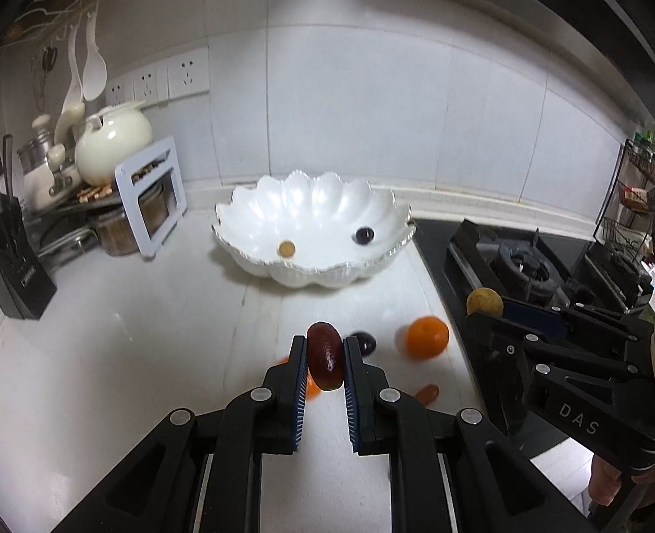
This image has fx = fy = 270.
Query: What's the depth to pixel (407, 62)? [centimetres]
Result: It's 36 centimetres away.
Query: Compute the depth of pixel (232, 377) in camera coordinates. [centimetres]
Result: I'd estimate 24 centimetres.
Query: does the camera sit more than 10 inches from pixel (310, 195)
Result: yep
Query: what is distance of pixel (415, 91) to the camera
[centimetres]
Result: Maybe 39 centimetres.
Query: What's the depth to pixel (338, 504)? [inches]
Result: Looks like 6 inches.
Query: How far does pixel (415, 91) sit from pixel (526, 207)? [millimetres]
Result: It's about 405 millimetres.
